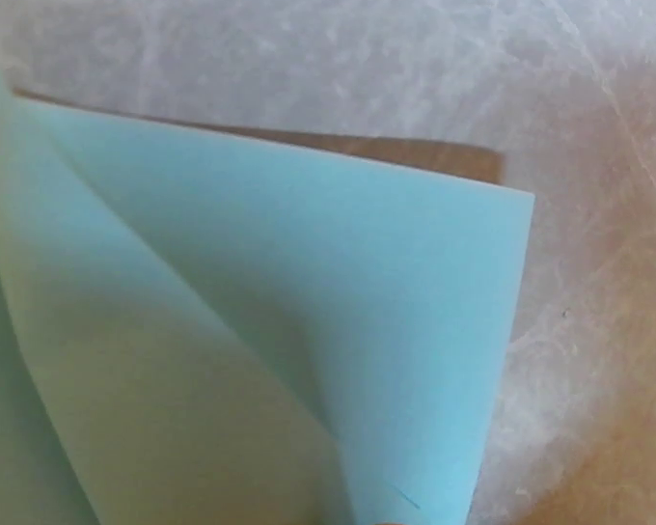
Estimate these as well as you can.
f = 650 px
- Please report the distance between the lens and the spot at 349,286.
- Approximately 0.090 metres
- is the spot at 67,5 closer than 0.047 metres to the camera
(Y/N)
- N
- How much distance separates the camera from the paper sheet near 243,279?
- Approximately 0.081 metres
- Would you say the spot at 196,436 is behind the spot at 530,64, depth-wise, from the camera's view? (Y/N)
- N
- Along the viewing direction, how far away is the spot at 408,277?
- Approximately 0.097 metres
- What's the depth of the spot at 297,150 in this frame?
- Approximately 0.083 metres
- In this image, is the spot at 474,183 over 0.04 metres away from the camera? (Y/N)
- Y
